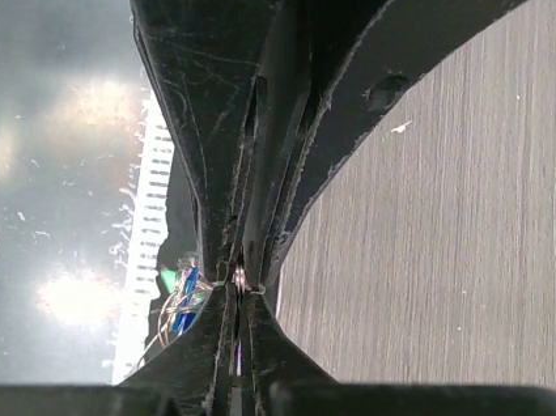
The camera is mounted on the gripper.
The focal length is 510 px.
- Not the pixel distance, the real one: how far is the spot at pixel (293, 206) from the spot at pixel (76, 158)? I need it in inches. Leave out the unit.
= 15.4
- Guess how far the spot at pixel (8, 174) is from the lens. I need it in inches. Leave out the unit.
= 17.8
- What is the depth value of the spot at pixel (76, 158)? I need it in inches. Leave out the unit.
= 18.2
- Is the spot at pixel (554, 101) set back farther from the camera than the spot at pixel (240, 160)? Return a boolean.
= true
- please estimate depth for the spot at pixel (293, 206)
I need it in inches. Leave out the unit.
= 4.8
- what depth is the spot at pixel (360, 372) at
I need it in inches. Leave out the unit.
= 18.2
- Is the spot at pixel (393, 296) less than 8.1 inches from the camera? Return a boolean.
= false
